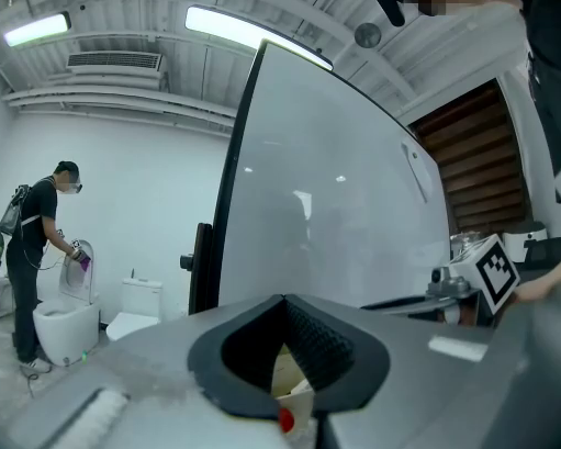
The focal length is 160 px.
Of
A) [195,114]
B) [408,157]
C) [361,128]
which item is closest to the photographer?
[361,128]

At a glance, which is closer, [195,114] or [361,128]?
[361,128]

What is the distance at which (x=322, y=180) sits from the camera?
1.079 feet

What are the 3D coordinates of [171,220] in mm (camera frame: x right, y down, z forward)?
(-1225, -31, 1666)

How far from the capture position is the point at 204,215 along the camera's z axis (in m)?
1.836

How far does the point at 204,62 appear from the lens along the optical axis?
1.147 m

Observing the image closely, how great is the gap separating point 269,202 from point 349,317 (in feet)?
0.729

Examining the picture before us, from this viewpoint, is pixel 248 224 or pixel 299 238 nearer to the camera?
pixel 248 224

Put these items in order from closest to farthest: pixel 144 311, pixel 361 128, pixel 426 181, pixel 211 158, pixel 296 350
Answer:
pixel 296 350 → pixel 361 128 → pixel 426 181 → pixel 144 311 → pixel 211 158

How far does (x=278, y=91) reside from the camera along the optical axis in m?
0.308

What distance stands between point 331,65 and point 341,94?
1.013 metres

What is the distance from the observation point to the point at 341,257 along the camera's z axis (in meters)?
0.331

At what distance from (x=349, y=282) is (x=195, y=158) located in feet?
6.939

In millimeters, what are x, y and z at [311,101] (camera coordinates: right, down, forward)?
(80, -309, 350)

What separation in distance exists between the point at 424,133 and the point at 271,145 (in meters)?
2.604

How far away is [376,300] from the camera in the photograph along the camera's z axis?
0.372 metres

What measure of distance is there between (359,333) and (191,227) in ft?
6.556

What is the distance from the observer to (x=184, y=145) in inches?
68.98

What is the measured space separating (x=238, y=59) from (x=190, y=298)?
6.638ft

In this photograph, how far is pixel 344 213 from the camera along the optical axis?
1.137 ft

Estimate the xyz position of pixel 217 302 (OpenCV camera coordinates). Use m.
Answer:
(-0.087, 0.112, 0.217)

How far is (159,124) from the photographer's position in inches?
63.17

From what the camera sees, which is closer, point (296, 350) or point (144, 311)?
point (296, 350)
